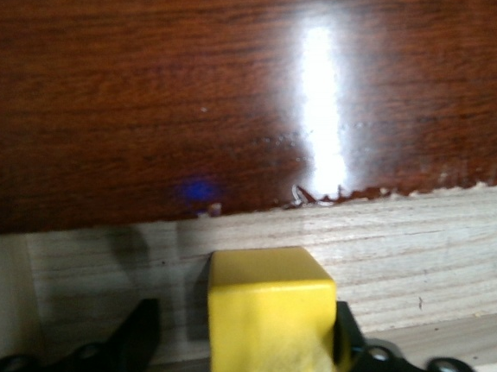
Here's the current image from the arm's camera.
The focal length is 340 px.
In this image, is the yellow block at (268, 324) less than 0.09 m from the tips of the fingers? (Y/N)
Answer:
Y
